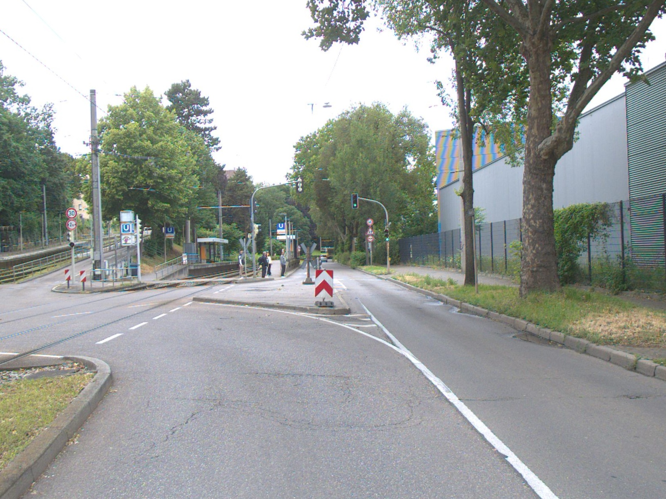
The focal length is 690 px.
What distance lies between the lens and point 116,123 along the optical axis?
2174 inches

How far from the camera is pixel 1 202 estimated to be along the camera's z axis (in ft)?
230

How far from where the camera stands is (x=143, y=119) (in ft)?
185

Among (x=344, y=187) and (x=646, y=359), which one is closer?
(x=646, y=359)

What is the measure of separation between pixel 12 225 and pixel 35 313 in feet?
211

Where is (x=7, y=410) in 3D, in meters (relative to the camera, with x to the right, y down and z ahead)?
(-3.04, 1.44, 6.37)

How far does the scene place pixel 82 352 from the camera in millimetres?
11029

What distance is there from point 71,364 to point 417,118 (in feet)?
224

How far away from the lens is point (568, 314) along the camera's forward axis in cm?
1370

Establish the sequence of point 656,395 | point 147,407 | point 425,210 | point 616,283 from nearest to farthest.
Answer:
point 147,407, point 656,395, point 616,283, point 425,210

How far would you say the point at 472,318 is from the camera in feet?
57.5

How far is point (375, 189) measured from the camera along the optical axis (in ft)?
208

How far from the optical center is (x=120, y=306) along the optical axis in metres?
22.4

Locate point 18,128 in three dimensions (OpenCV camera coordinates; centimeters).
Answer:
(-3569, -1312, 7704)

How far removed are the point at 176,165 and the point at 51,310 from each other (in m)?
34.4

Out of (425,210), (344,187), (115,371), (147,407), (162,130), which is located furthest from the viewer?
(425,210)

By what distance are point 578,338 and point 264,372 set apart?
5948mm

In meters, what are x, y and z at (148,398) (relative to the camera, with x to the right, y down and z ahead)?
(-1.98, 1.53, 7.35)

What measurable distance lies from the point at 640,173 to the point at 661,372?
59.5 ft

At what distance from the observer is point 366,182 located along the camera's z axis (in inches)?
2496

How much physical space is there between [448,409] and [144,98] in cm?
5360

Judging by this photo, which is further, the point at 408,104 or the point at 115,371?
the point at 408,104

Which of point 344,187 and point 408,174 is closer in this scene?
point 344,187
